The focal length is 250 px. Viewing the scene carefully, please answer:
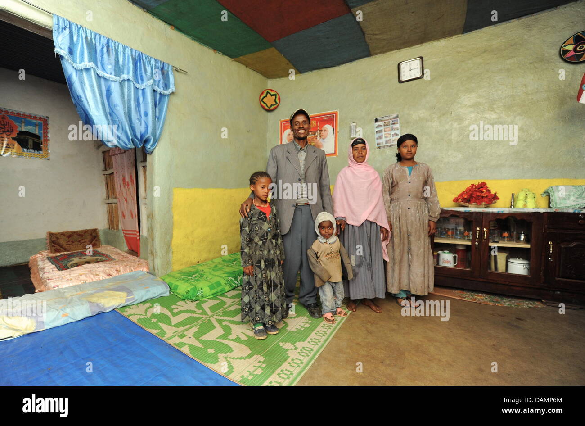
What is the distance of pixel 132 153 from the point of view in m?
4.04

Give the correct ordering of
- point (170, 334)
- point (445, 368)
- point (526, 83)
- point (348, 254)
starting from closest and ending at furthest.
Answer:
point (445, 368) < point (170, 334) < point (348, 254) < point (526, 83)

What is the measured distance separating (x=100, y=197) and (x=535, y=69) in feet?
24.5

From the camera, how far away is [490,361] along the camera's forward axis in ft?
5.90

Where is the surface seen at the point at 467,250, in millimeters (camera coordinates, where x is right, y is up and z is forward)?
(2260, -486, 3227)

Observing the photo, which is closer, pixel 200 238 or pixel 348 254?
pixel 348 254

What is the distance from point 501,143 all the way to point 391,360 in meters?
3.22

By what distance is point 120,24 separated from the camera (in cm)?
287

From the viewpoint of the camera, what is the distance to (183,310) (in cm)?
262

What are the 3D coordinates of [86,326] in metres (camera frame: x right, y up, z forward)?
(-1.87, -1.03, 2.26)

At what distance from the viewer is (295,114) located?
2.42 meters

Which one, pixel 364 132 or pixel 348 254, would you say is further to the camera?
pixel 364 132

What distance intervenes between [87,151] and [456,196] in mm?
6694

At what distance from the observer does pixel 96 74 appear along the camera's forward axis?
8.63ft

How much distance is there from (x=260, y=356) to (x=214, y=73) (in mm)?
4028

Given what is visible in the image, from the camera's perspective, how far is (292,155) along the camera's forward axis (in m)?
2.50

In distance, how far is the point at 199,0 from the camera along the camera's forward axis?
2.90 m

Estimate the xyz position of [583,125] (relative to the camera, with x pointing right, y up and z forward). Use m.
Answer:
(3.40, 1.02, 2.92)

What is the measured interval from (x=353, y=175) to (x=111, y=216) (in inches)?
195

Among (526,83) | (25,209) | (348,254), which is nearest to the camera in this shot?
(348,254)

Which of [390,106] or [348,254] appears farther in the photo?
[390,106]

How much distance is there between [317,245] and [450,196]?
2436 mm

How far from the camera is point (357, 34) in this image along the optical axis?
3.54 metres
